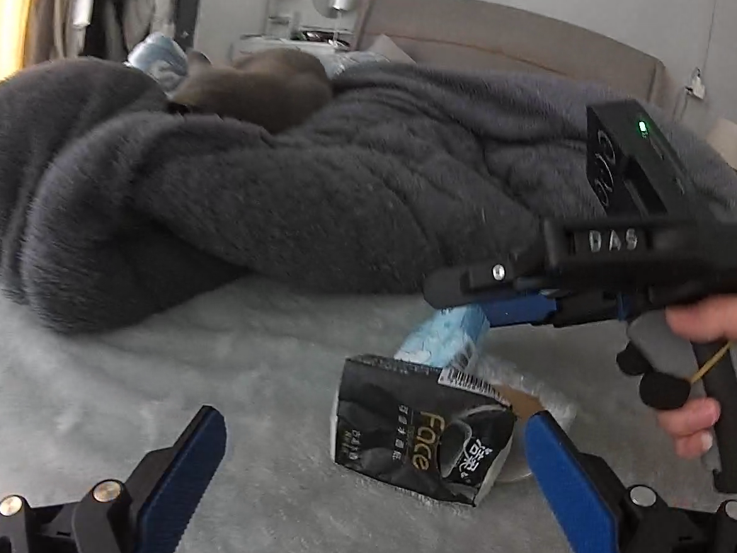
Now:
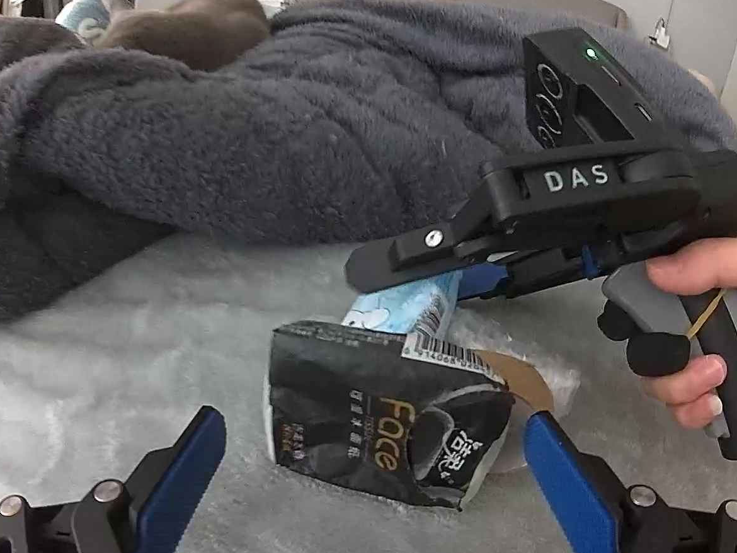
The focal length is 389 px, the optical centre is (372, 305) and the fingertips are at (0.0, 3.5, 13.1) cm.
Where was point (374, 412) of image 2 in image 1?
[415, 422]
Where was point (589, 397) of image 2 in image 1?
[588, 430]
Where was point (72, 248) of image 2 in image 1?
[161, 278]
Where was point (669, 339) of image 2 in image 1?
[672, 382]
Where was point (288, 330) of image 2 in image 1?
[356, 360]
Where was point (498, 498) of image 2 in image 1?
[504, 502]
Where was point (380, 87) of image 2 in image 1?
[430, 158]
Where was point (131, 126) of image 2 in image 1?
[230, 188]
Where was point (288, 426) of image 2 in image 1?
[349, 432]
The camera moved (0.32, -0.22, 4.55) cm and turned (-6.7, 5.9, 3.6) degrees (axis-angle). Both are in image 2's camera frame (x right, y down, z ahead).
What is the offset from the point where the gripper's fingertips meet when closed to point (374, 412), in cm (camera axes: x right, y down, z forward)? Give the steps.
Match in image 1: (415, 422)
Lens distortion: small
With the camera's turn undone = (415, 422) rotated by (6.7, -5.9, -3.6) degrees = (380, 372)
Shift in y = 372 - 412 = -40 px
Pixels from centre = 372 - 305 = 67 px
Depth = (focal length * move down - pixels from centre * move ahead) / shift = (389 * (-0.22) - 67 * 4.55) / (-40) = (-85.58 - 304.85) / (-40) = -390.43 / (-40) = 9.8 cm
Right of the camera = (x - centre x) * depth / focal length = (374 - 372) * 9.8 / 389 = 0.1 cm
Down from the camera = (y - centre y) * depth / focal length = (412 - 305) * 9.8 / 389 = 2.7 cm
Offset = (right, down, depth) - fingertips = (0.1, 2.7, 9.8) - (0.0, 3.5, 13.1) = (0.1, -0.8, -3.3) cm
Between the fingers? maybe
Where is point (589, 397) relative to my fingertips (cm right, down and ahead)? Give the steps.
Match in image 1: (588, 430)
Lens distortion: too large to triangulate
Depth ~ 17.2 cm
Right of the camera ~ 11.1 cm
Down from the camera ~ 4.7 cm
Offset = (right, down, depth) - fingertips = (11.1, 4.7, 17.2) - (0.0, 3.5, 13.1) = (11.1, 1.2, 4.1) cm
Between the fingers? no
